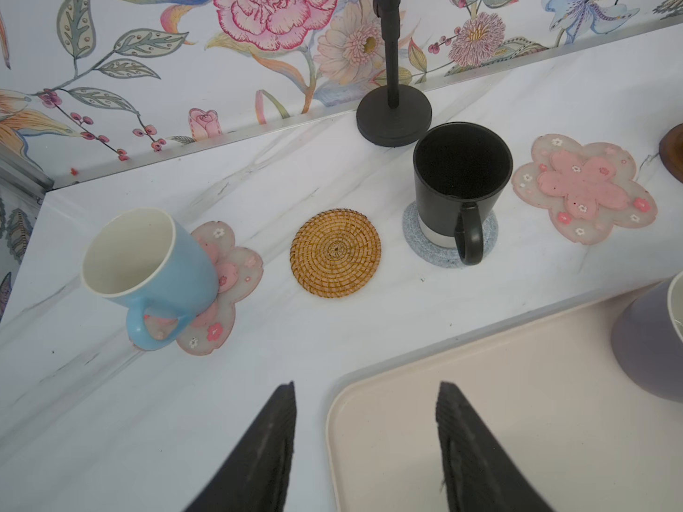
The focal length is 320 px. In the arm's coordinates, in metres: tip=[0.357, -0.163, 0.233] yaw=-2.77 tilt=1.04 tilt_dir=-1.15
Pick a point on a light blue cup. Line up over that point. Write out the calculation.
Light blue cup: at (130, 265)
Going straight down, the gripper lands at: (386, 429)
Error right in the image ≈ -0.244 m
Error up in the image ≈ 0.131 m
Image right, in the arm's axes = (cos(yaw), sin(yaw)) = (cos(-2.77), sin(-2.77)) = (-0.932, -0.363)
Image up, in the arm's axes = (-sin(yaw), cos(yaw)) = (0.363, -0.932)
Move = error right × image right + error up × image up = -0.244 × (-0.932, -0.363) + 0.131 × (0.363, -0.932) = (0.275, -0.034) m
Goal = tip + move = (0.357, -0.163) + (0.275, -0.034) = (0.632, -0.197) m
Length of the move = √(0.275² + (-0.034)²) = 0.277 m
Lined up to begin with (within 0.02 m)? 0.277 ≥ 0.02, so no
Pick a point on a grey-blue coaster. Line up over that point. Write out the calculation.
Grey-blue coaster: at (438, 256)
Going straight down, the gripper lands at: (386, 429)
Error right in the image ≈ 0.065 m
Error up in the image ≈ 0.154 m
Image right, in the arm's axes = (cos(yaw), sin(yaw)) = (cos(-2.77), sin(-2.77)) = (-0.932, -0.363)
Image up, in the arm's axes = (-sin(yaw), cos(yaw)) = (0.363, -0.932)
Move = error right × image right + error up × image up = 0.065 × (-0.932, -0.363) + 0.154 × (0.363, -0.932) = (-0.005, -0.167) m
Goal = tip + move = (0.357, -0.163) + (-0.005, -0.167) = (0.352, -0.330) m
Length of the move = √((-0.005)² + (-0.167)²) = 0.167 m
Lined up to begin with (within 0.02 m)? 0.167 ≥ 0.02, so no
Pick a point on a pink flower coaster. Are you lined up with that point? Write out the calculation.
Pink flower coaster: at (575, 180)
Going straight down, the gripper lands at: (386, 429)
Error right in the image ≈ 0.245 m
Error up in the image ≈ 0.241 m
Image right, in the arm's axes = (cos(yaw), sin(yaw)) = (cos(-2.77), sin(-2.77)) = (-0.932, -0.363)
Image up, in the arm's axes = (-sin(yaw), cos(yaw)) = (0.363, -0.932)
Move = error right × image right + error up × image up = 0.245 × (-0.932, -0.363) + 0.241 × (0.363, -0.932) = (-0.141, -0.314) m
Goal = tip + move = (0.357, -0.163) + (-0.141, -0.314) = (0.216, -0.477) m
Length of the move = √((-0.141)² + (-0.314)²) = 0.344 m
Lined up (within 0.02 m)? 0.344 ≥ 0.02, so no
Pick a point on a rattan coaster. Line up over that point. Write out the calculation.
Rattan coaster: at (335, 248)
Going straight down, the gripper lands at: (386, 429)
Error right in the image ≈ -0.051 m
Error up in the image ≈ 0.171 m
Image right, in the arm's axes = (cos(yaw), sin(yaw)) = (cos(-2.77), sin(-2.77)) = (-0.932, -0.363)
Image up, in the arm's axes = (-sin(yaw), cos(yaw)) = (0.363, -0.932)
Move = error right × image right + error up × image up = -0.051 × (-0.932, -0.363) + 0.171 × (0.363, -0.932) = (0.110, -0.141) m
Goal = tip + move = (0.357, -0.163) + (0.110, -0.141) = (0.467, -0.304) m
Length of the move = √(0.110² + (-0.141)²) = 0.179 m
Lined up to begin with (within 0.02 m)? 0.179 ≥ 0.02, so no
